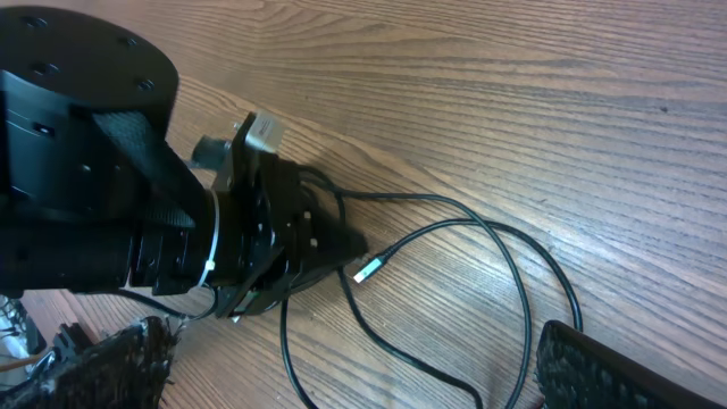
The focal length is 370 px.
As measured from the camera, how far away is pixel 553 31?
0.290m

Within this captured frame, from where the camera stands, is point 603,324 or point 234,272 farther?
point 603,324

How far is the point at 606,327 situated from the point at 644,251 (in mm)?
55

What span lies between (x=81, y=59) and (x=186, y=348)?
356 mm

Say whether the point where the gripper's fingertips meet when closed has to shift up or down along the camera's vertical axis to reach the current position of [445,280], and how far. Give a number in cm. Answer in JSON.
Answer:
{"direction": "down", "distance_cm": 2.6}

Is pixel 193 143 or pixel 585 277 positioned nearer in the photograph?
pixel 585 277

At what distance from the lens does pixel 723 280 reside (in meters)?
0.216

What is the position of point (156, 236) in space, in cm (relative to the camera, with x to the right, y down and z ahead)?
(-9.9, 1.7, 17.9)

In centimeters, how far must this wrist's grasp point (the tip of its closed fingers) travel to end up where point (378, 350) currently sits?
22.4

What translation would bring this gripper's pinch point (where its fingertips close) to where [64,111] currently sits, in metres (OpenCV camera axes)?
(-0.092, -0.063, 0.019)

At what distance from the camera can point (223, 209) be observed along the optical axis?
201 mm

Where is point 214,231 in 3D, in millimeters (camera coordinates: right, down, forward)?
(-77, 15, 194)

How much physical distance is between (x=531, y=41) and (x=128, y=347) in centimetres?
33.0

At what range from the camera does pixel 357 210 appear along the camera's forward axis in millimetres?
337

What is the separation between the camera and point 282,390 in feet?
1.096

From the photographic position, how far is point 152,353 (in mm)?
85

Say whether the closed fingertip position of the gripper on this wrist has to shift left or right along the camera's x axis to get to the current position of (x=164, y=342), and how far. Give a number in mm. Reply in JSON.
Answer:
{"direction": "left", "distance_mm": 48}

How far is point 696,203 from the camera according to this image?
0.750 feet

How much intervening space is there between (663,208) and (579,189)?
49 millimetres

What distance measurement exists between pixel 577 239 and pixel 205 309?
361 millimetres

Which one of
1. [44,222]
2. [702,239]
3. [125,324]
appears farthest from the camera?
[125,324]

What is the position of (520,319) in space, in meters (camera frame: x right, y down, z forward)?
(0.114, 0.083, 0.259)

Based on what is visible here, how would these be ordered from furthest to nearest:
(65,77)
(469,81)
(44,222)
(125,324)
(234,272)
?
(125,324), (469,81), (234,272), (44,222), (65,77)

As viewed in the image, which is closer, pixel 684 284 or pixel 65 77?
pixel 65 77

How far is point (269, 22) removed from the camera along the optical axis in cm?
44.5

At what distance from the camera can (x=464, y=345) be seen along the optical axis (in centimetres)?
27.3

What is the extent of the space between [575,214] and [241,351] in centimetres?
32.1
